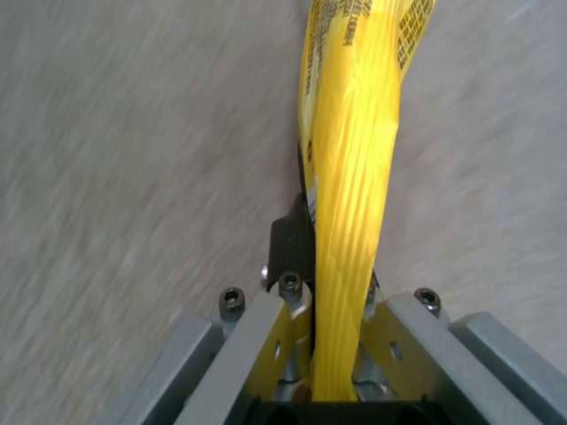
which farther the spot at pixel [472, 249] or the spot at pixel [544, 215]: spot at pixel [544, 215]
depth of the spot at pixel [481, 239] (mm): 191
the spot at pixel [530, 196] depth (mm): 216
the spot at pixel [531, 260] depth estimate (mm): 206
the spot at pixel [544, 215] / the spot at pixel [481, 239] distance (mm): 74
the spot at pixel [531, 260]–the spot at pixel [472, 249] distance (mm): 58
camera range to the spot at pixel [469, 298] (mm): 185
